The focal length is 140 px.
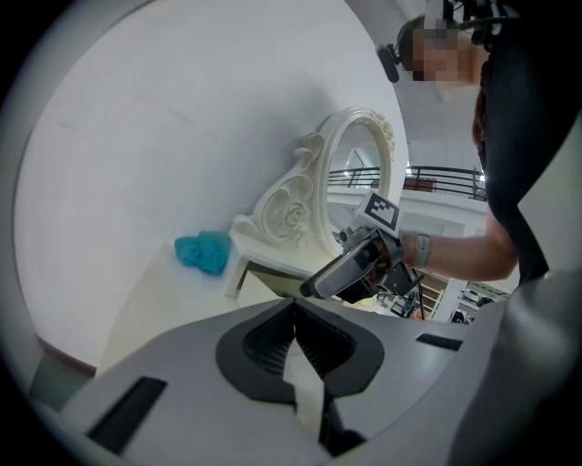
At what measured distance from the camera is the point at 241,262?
202 millimetres

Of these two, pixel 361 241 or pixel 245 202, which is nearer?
pixel 361 241

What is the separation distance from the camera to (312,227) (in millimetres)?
401

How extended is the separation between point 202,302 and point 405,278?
33.5 centimetres

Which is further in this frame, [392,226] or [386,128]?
[386,128]

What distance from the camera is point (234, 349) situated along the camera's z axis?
45mm

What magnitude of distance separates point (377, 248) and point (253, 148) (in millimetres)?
327

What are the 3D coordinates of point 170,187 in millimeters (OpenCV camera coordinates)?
(-242, -91, 214)

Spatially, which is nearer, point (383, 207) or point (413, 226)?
point (383, 207)

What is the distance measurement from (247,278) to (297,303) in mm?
126

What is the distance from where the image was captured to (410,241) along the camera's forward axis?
0.618 ft

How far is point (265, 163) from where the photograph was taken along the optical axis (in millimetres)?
317

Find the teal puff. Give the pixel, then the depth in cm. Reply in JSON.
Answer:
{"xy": [201, 251], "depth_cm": 22.9}

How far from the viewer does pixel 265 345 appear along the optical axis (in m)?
0.066

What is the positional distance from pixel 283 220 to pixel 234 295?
195mm

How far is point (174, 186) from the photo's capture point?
21.8 centimetres

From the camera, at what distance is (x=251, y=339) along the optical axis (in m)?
0.057

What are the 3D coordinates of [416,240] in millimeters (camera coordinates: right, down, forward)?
(212, 14, 186)
